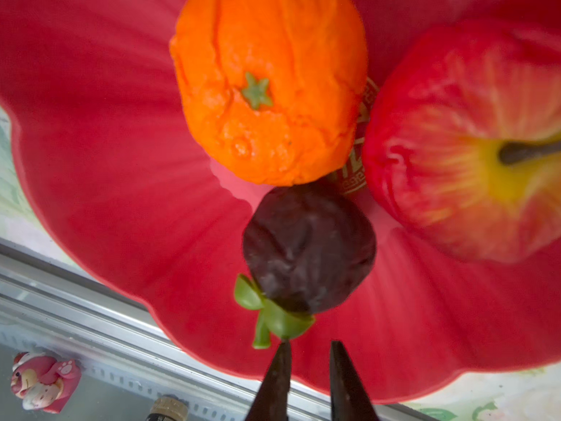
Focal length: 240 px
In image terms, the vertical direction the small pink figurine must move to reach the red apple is up.
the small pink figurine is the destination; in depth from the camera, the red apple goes farther
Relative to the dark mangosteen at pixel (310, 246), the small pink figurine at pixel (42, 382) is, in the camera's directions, 26.3 centimetres to the left, 14.1 centimetres down and 14.7 centimetres forward.
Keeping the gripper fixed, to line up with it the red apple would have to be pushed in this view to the left.
